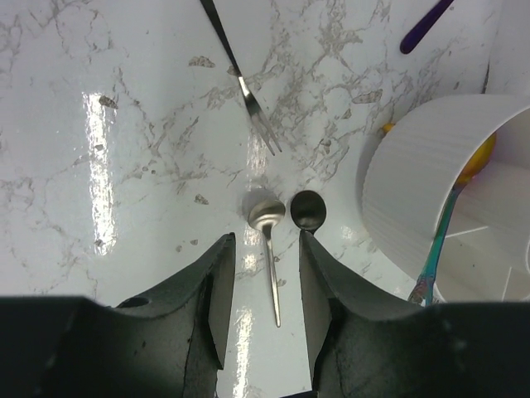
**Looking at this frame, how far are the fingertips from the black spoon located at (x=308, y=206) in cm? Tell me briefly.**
Looks like 11.4 centimetres.

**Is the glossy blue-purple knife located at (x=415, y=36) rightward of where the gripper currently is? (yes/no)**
yes

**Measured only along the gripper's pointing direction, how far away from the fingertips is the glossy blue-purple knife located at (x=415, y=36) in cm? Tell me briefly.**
Around 16.8 centimetres forward.

